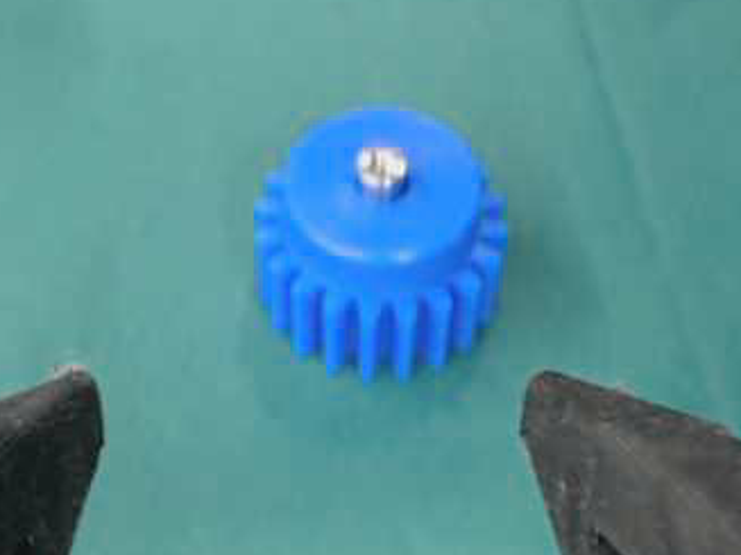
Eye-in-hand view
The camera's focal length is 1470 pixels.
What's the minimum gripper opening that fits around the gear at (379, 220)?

That'd be about 6.3 cm.

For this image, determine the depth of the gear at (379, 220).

Roughly 35.7 cm.

